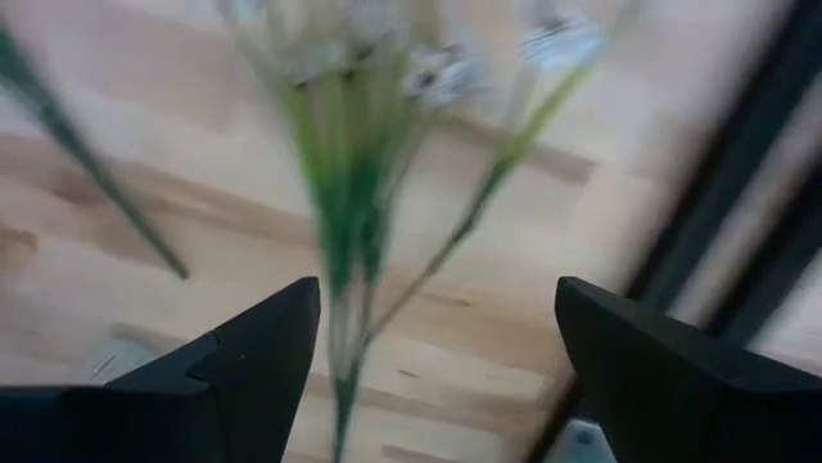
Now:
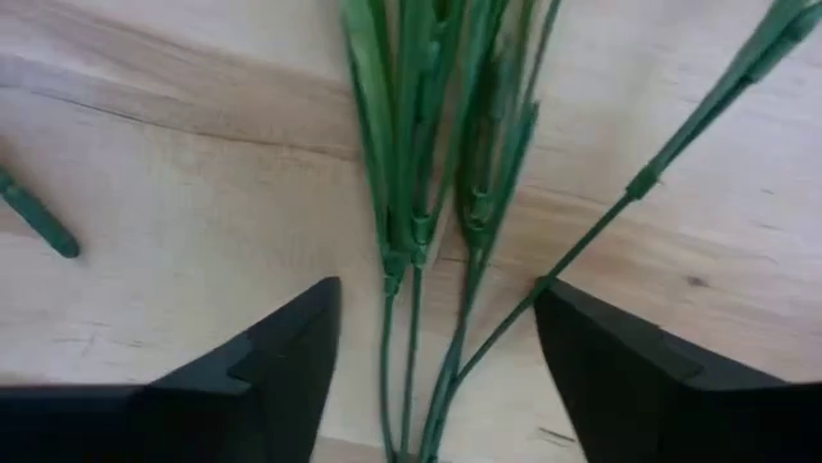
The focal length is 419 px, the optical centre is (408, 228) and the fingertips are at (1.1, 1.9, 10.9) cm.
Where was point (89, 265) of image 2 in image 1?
[192, 282]
